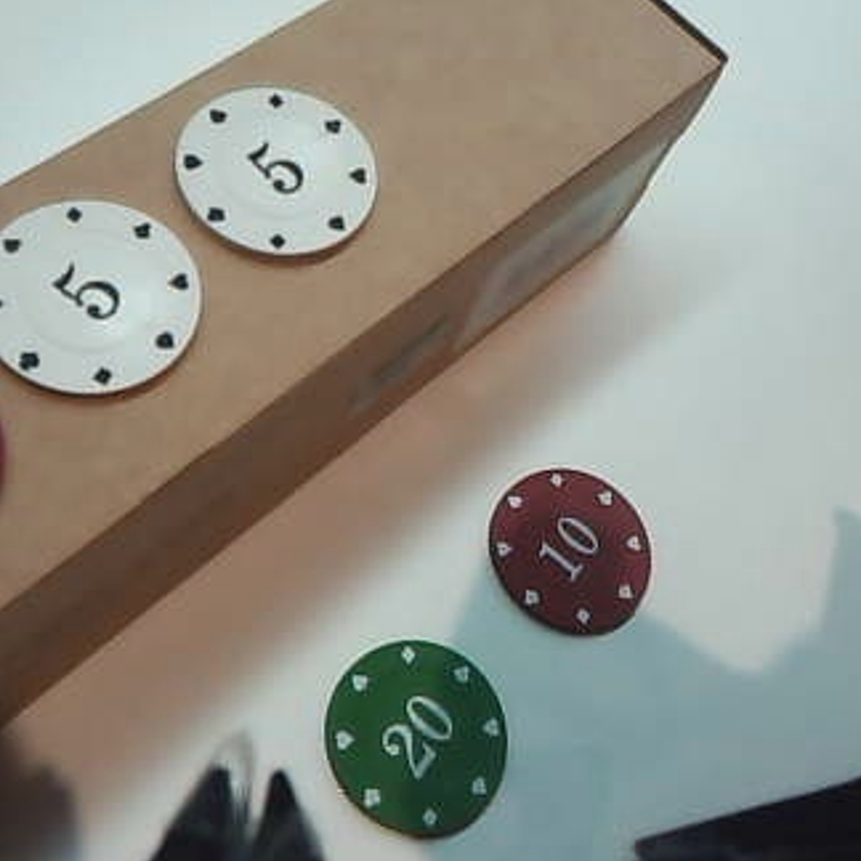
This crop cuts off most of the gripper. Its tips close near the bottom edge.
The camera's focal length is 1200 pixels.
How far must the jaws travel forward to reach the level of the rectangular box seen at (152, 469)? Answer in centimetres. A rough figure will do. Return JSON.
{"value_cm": 10}
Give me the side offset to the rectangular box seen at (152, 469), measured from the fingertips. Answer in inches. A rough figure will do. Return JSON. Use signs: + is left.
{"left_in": 1}
